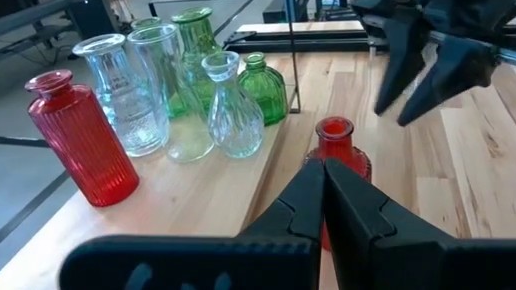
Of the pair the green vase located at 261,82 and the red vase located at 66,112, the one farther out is the green vase.
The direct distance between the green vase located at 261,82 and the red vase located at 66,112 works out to 20.2 centimeters.
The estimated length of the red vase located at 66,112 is 13.7 centimeters.
